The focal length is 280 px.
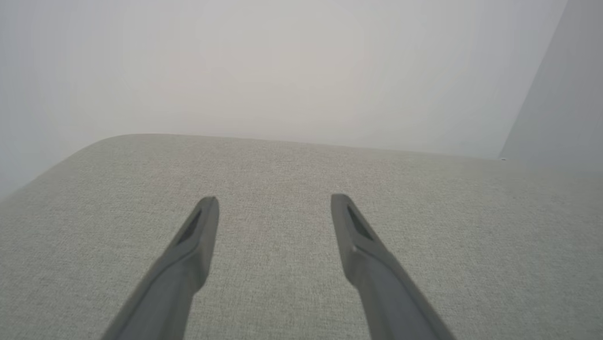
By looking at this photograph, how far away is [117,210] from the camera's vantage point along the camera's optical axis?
0.320 metres

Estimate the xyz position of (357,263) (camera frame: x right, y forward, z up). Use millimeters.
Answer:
(16, 84, -26)

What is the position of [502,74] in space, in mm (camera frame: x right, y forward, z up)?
(458, 667, 219)

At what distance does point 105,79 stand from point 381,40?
0.642 m

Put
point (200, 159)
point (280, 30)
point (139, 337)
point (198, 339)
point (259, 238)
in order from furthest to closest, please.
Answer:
point (280, 30)
point (200, 159)
point (259, 238)
point (198, 339)
point (139, 337)

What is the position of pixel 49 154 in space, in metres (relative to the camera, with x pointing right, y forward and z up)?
(-0.675, 0.700, 0.040)

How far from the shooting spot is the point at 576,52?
0.651m

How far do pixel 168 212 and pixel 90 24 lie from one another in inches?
20.96

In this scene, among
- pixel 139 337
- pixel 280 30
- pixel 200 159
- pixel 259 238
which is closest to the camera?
pixel 139 337

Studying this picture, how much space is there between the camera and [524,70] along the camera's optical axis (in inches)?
26.11

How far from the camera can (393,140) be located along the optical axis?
29.66 inches

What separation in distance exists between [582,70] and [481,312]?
2.450 ft

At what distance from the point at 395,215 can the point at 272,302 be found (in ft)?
0.577

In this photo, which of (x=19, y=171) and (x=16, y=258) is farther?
(x=19, y=171)

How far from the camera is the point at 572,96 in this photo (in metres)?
0.665

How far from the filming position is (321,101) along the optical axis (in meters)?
0.693

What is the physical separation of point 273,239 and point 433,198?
21.6cm

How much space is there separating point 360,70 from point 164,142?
452 mm

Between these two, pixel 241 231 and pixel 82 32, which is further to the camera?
pixel 82 32

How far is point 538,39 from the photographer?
0.628 meters

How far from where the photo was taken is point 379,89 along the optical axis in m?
0.683

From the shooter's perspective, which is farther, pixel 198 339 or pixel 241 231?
pixel 241 231

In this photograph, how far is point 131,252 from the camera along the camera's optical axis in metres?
0.270
